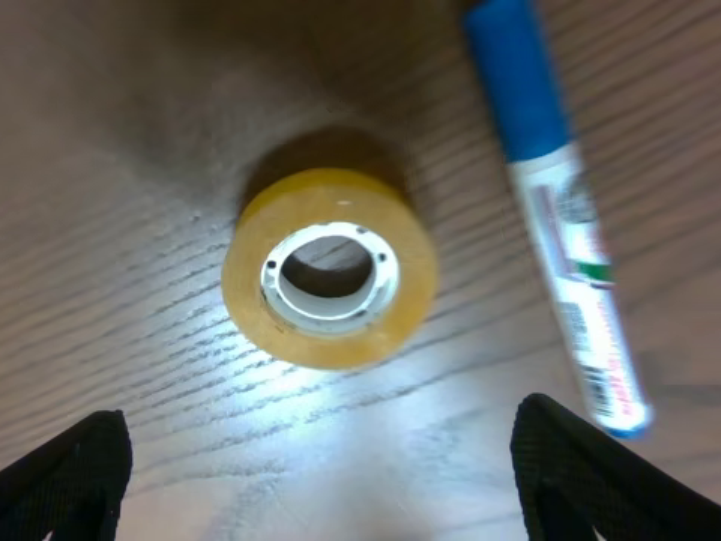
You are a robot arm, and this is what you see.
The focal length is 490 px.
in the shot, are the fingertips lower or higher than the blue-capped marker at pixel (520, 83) In the shot, the fingertips appear lower than the blue-capped marker at pixel (520, 83).
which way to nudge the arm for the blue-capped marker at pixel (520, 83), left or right Right for the blue-capped marker at pixel (520, 83).
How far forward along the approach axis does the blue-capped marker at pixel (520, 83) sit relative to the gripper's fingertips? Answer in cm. About 5.0 cm.
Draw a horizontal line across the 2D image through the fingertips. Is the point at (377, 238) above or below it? In the 2D image, the point at (377, 238) is above the fingertips.
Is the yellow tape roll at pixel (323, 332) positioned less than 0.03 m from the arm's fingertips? No
